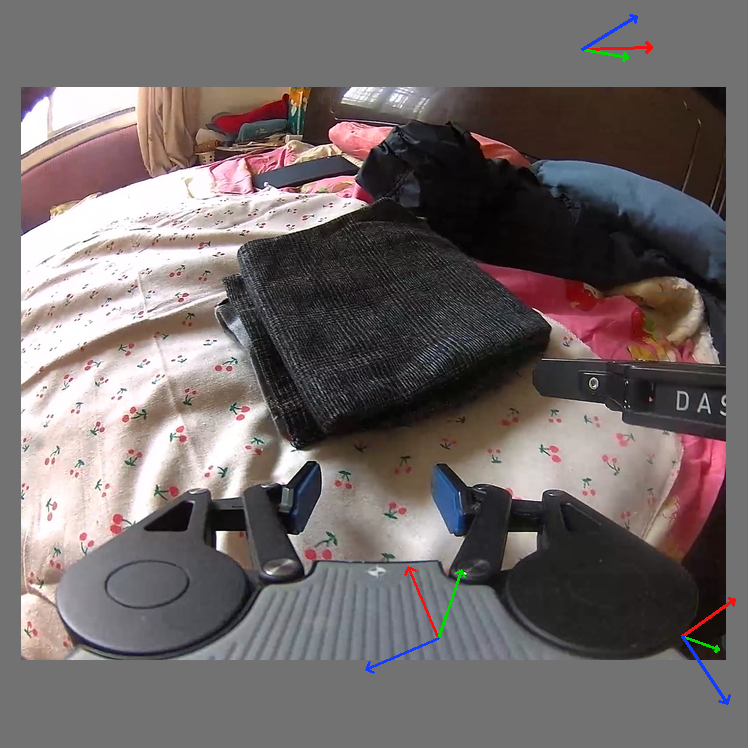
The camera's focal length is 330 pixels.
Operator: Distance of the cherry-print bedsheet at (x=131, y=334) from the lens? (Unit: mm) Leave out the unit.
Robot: 232
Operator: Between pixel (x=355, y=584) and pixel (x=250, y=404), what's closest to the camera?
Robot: pixel (x=355, y=584)
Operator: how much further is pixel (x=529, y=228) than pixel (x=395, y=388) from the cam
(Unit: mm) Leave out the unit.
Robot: 120
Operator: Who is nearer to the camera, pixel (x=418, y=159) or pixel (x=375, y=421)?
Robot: pixel (x=375, y=421)
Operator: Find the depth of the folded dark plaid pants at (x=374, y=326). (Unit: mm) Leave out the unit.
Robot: 230
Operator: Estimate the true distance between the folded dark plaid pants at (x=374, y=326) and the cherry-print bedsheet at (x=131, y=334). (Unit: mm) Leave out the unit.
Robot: 218
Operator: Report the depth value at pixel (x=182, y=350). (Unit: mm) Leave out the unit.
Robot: 235
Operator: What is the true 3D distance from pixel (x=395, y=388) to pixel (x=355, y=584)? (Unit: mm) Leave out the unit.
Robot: 152
